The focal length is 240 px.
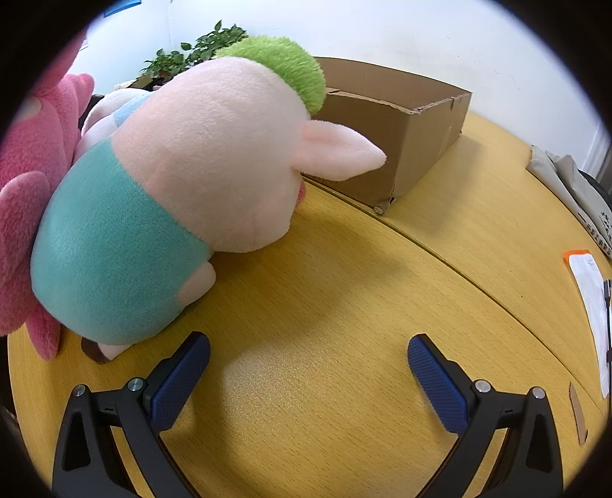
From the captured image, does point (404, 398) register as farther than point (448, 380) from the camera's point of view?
Yes

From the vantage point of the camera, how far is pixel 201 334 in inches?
4.09

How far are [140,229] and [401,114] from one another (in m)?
0.143

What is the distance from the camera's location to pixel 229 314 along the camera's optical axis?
0.130m

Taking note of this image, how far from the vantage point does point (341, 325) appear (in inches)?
4.96

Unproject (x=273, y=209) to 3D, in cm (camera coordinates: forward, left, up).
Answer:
(9.9, 1.5, 2.3)

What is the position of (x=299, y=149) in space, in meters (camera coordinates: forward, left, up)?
(0.091, 0.003, 0.048)

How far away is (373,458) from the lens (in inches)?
3.25

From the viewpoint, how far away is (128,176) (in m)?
0.059

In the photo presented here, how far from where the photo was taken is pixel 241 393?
104 millimetres

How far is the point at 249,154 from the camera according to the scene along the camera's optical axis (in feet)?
0.247

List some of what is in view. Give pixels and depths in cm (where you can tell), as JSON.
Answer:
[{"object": "grey bag", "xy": [566, 184]}, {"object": "pink plush", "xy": [27, 199]}, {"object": "cardboard box", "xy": [402, 130], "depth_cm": 11.8}]

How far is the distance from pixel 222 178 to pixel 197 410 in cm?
11.2

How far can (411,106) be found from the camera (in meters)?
0.338

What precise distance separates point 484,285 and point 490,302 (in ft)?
0.048

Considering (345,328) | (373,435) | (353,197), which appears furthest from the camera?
(353,197)

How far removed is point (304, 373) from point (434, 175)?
0.233 meters

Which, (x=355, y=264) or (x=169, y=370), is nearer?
(x=169, y=370)
